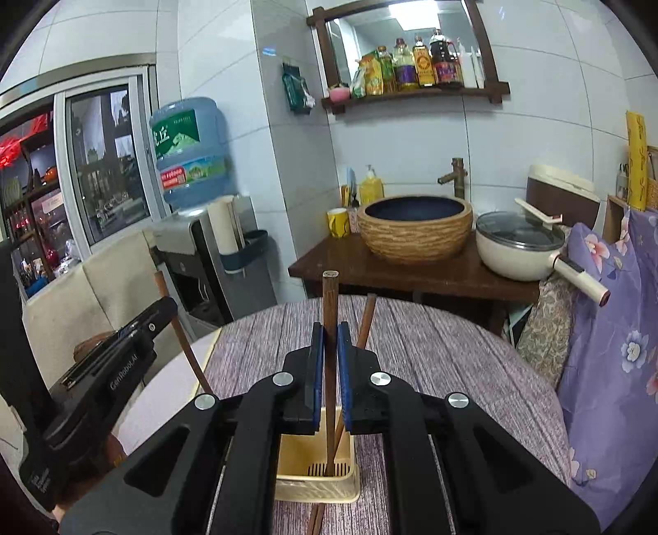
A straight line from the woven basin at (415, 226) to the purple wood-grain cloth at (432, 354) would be 338 mm long.
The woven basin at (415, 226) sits 626 mm from the camera.
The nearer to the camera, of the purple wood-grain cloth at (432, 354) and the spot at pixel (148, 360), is the spot at pixel (148, 360).
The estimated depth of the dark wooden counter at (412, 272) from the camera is 690 mm.
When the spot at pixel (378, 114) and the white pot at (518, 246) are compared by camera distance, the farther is the spot at pixel (378, 114).
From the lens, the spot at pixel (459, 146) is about 811 mm away.
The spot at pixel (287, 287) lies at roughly 1009 mm from the camera.
